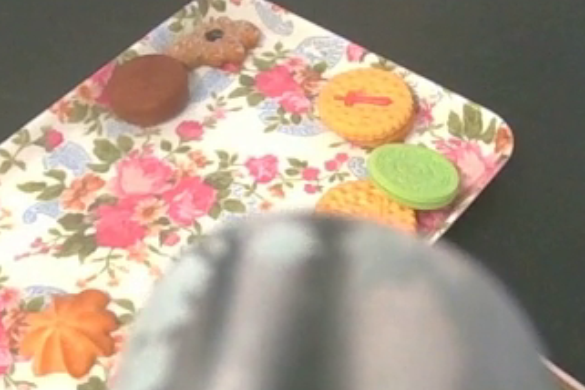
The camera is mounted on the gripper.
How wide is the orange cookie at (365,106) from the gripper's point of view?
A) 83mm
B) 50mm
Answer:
B)
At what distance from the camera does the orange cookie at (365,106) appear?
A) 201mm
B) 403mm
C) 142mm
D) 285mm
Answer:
B)
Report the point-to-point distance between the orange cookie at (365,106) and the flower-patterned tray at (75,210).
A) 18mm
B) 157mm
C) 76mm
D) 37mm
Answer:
B)
